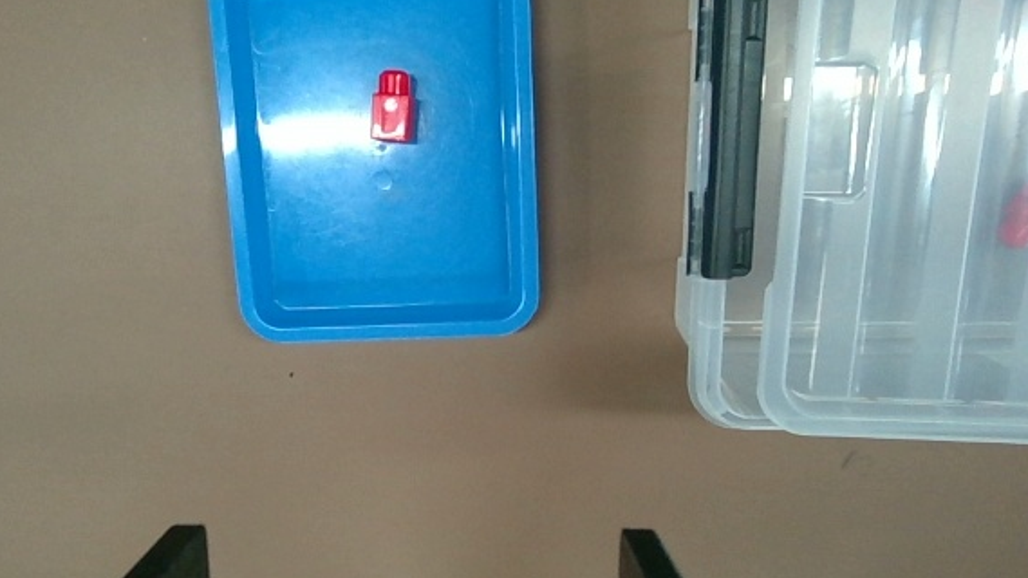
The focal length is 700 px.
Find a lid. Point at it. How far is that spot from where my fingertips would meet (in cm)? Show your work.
Where the fingertips would meet: at (413, 570), depth ~ 16.4 cm
Lid: at (373, 55), depth ~ 59.9 cm
Forward = object depth - fingertip depth = 59.9 - 16.4 = 43.5 cm
Right of the fingertips ~ -6.2 cm
Down from the fingertips ~ -27.7 cm
Total distance = sqrt(forward**2 + right**2 + down**2) = sqrt(43.5**2 + (-6.2)**2 + (-27.7)**2) = 51.9 cm
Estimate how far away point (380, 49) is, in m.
0.598
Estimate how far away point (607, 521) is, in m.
0.664
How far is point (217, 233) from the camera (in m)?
0.637
